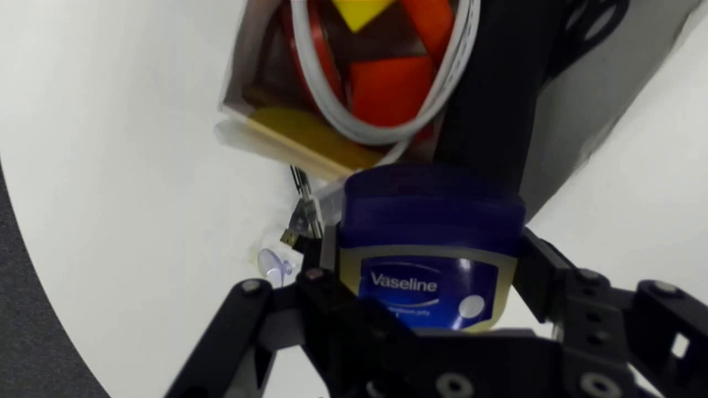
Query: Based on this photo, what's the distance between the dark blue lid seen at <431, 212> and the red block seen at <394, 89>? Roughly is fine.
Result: Looks like 0.11 meters.
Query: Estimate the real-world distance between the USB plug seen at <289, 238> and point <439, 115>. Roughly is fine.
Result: approx 0.16 meters
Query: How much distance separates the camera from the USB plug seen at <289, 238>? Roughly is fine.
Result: I'd say 0.32 meters.
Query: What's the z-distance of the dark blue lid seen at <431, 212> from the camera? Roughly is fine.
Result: Depth: 0.14 meters.
